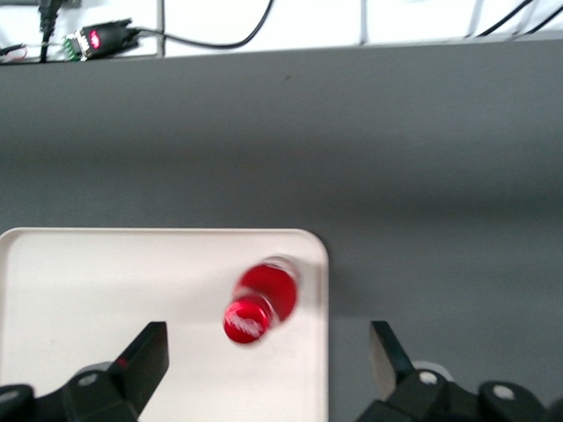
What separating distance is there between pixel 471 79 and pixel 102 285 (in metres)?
0.480

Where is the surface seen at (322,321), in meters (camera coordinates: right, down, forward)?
(0.045, 0.121, 0.378)

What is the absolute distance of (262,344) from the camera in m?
0.380

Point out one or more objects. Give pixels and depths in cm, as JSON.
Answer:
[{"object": "tray", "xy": [112, 290], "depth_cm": 39.2}, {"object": "bottle", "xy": [265, 299], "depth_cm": 26.5}]

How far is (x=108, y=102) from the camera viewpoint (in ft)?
1.334

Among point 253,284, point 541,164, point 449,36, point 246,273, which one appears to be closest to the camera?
point 253,284

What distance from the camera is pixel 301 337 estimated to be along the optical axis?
37.8 centimetres

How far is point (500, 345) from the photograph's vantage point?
0.367 m

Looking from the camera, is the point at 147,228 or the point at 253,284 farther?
the point at 147,228

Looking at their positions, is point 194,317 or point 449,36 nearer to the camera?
point 194,317

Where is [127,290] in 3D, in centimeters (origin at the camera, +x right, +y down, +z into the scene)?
(-17.4, 9.0, 39.1)

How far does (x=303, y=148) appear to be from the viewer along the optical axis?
1.284 ft

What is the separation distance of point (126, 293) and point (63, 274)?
0.078 m

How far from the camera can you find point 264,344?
38.0 centimetres

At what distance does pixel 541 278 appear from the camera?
369 millimetres

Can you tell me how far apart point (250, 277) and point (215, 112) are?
20.2 centimetres

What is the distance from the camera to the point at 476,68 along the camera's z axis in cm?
38.6

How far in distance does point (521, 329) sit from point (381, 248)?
0.568ft
